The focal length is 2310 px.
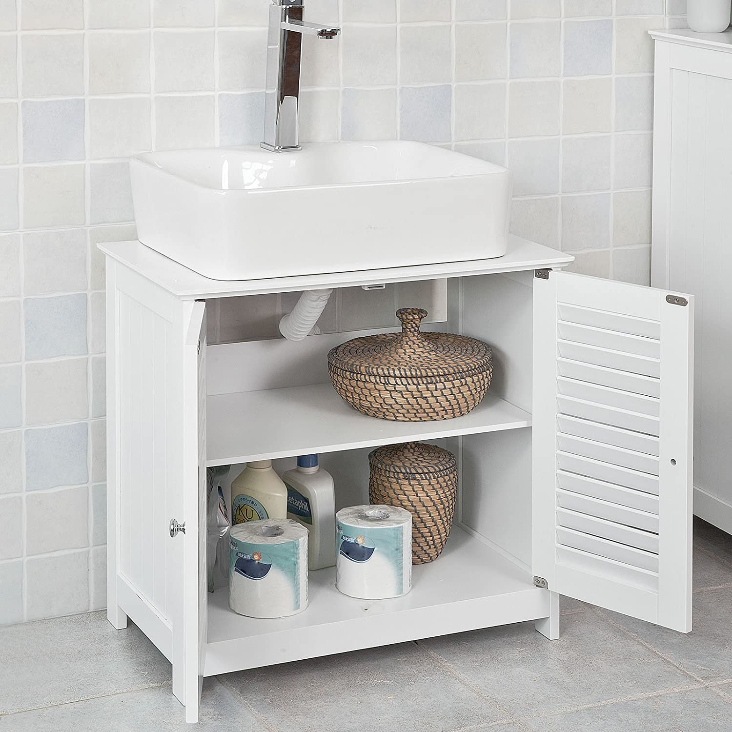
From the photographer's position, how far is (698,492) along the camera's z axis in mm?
5006

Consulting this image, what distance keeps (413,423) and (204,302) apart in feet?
2.57

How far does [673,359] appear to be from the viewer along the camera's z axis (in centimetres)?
361

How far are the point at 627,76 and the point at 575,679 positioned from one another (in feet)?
4.85

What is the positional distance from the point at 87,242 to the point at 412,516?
2.57 ft

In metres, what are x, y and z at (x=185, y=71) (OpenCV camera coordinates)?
(-0.33, -0.53, 4.19)

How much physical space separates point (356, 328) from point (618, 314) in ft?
3.41

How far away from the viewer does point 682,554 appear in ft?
12.2

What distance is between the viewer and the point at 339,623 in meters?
3.94

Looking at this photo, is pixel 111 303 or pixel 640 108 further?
pixel 640 108

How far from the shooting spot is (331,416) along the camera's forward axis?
4.22 m

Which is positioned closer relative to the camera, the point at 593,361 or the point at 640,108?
the point at 593,361

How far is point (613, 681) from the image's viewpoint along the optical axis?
391 centimetres

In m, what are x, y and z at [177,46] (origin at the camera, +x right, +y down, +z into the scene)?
(-0.34, -0.58, 4.16)

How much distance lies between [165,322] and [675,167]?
1.63m

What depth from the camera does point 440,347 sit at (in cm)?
431

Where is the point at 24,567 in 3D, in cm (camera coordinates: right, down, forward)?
(-64, 38, 433)

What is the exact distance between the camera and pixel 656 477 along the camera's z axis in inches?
148

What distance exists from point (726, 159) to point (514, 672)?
1.17 meters

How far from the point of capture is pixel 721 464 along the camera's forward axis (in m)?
4.83
